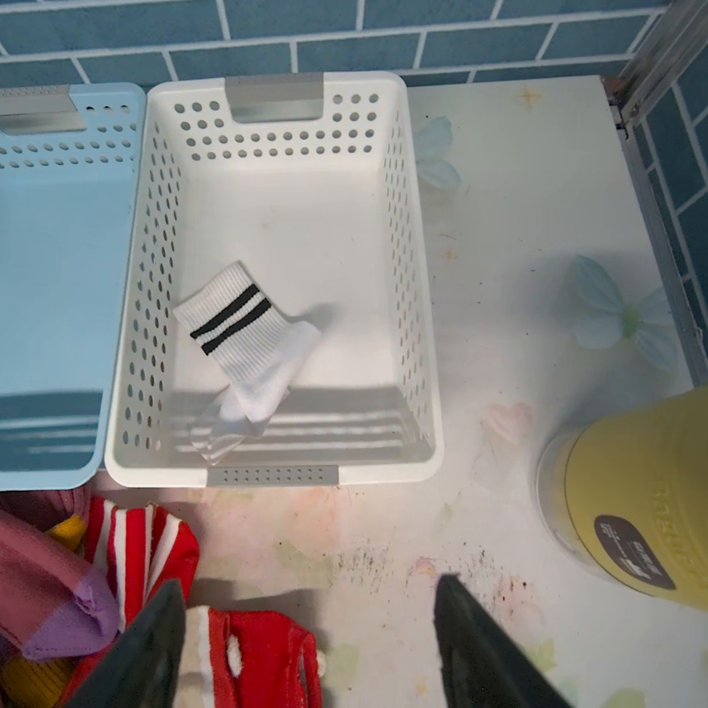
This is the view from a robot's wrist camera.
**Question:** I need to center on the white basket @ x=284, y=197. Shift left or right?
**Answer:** left

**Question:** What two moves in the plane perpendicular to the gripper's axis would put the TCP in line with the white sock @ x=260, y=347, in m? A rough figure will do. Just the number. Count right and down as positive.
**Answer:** -0.03, 0.05

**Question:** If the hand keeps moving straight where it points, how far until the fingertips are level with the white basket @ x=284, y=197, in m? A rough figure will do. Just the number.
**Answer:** 0.36

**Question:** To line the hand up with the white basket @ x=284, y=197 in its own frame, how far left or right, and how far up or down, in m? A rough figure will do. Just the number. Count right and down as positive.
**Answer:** -0.02, -0.05

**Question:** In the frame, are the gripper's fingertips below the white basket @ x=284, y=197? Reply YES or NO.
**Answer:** YES

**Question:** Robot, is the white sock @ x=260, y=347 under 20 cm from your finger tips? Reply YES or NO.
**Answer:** NO

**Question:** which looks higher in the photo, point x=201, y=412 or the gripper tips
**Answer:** point x=201, y=412

